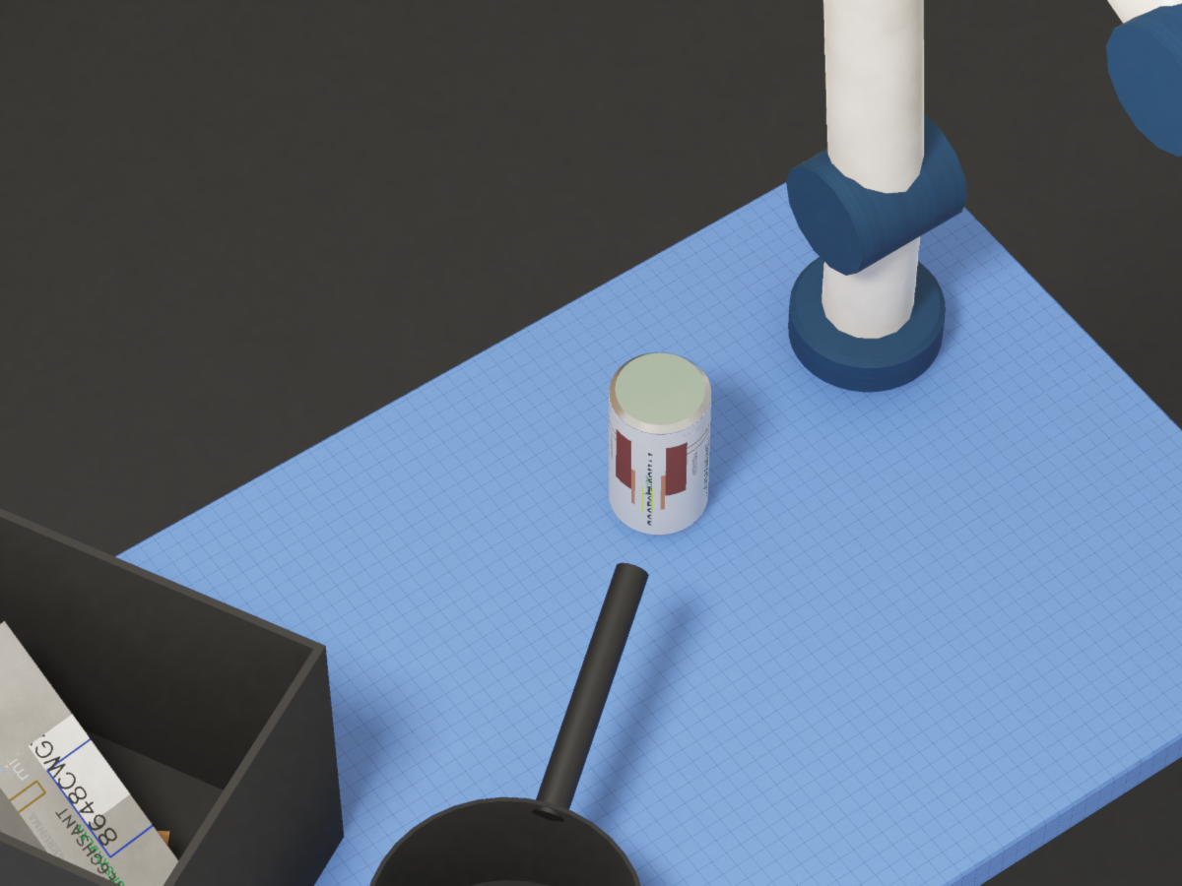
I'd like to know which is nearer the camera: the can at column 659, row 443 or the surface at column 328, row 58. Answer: the can at column 659, row 443
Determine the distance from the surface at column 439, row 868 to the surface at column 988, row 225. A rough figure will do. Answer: approx. 5 feet
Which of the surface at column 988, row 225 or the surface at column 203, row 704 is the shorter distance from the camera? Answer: the surface at column 203, row 704
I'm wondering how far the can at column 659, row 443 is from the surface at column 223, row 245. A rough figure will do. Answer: approx. 5 feet
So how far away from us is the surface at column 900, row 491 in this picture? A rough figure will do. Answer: approx. 9 feet
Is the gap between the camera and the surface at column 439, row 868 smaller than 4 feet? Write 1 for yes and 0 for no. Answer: 0
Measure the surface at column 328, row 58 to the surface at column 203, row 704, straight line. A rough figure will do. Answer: approx. 6 feet
